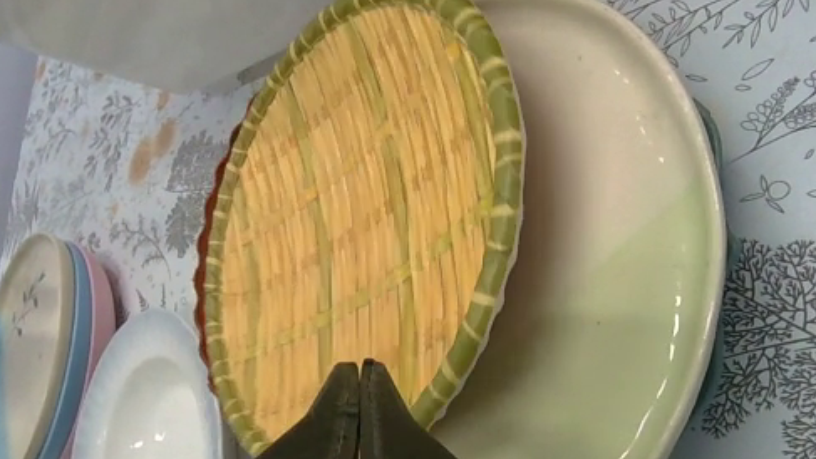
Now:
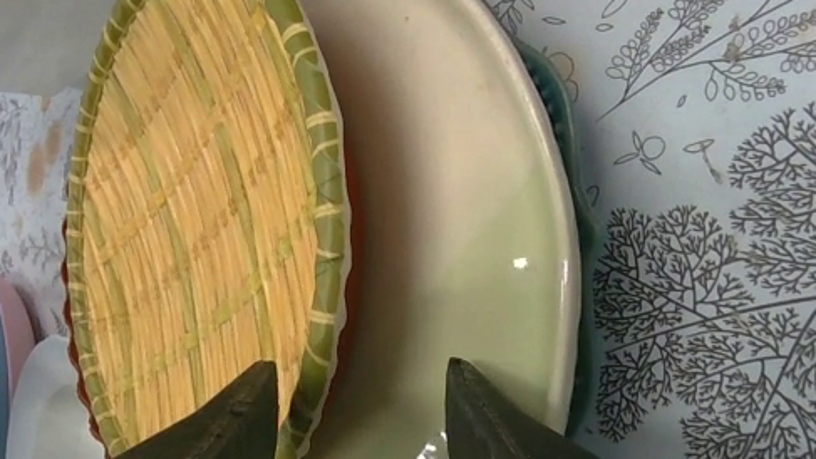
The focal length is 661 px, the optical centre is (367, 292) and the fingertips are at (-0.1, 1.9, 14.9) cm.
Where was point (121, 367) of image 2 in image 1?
[245, 338]
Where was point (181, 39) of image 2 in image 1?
[365, 60]
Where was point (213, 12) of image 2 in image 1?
[405, 41]
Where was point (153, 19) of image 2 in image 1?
[340, 41]
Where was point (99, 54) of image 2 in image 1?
[281, 64]
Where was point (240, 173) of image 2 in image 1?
[402, 178]
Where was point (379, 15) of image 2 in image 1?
[552, 54]
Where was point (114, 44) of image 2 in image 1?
[297, 57]
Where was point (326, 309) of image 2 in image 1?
[489, 292]
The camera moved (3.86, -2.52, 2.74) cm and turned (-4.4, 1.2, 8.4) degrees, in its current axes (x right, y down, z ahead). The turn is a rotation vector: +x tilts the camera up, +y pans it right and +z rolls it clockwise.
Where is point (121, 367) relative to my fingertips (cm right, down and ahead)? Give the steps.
Same point in image 1: (245, 338)
Lens distortion: small
With the camera's turn undone = (245, 338) rotated by (4.4, -1.2, -8.4) degrees = (235, 306)
Disparity in x = 235 − 121 = 114 px
Pixels from centre = 235 − 367 = -132 px
Depth = (focal length × move right − pixels from centre × move ahead) / disparity = (661 × 3.86 − (-132) × 2.74) / 114 = (2551.46 − (-361.68)) / 114 = 2913.14 / 114 = 25.6 cm
Right of the camera = (x − centre x) × depth / focal length = (121 − 367) × 25.6 / 661 = -9.5 cm
Down from the camera = (y − centre y) × depth / focal length = (367 − 292) × 25.6 / 661 = 2.9 cm
From the fingertips = (right, down, depth) − fingertips = (-9.5, 2.9, 25.6) − (-0.1, 1.9, 14.9) = (-9.4, 1.0, 10.7) cm
Between the fingers? no
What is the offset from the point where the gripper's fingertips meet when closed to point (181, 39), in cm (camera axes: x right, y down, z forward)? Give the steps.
Same point in image 1: (365, 60)
Lens distortion: small
With the camera's turn undone = (365, 60) rotated by (4.4, -1.2, -8.4) degrees = (312, 5)
Disparity in x = 312 − 181 = 131 px
Pixels from centre = 312 − 367 = -55 px
Depth = (focal length × move right − pixels from centre × move ahead) / disparity = (661 × 3.86 − (-55) × 2.74) / 131 = (2551.46 − (-150.7)) / 131 = 2702.16 / 131 = 20.6 cm
Right of the camera = (x − centre x) × depth / focal length = (181 − 367) × 20.6 / 661 = -5.8 cm
Down from the camera = (y − centre y) × depth / focal length = (39 − 292) × 20.6 / 661 = -7.9 cm
From the fingertips = (right, down, depth) − fingertips = (-5.8, -7.9, 20.6) − (-0.1, 1.9, 14.9) = (-5.7, -9.8, 5.7) cm
Between the fingers? no
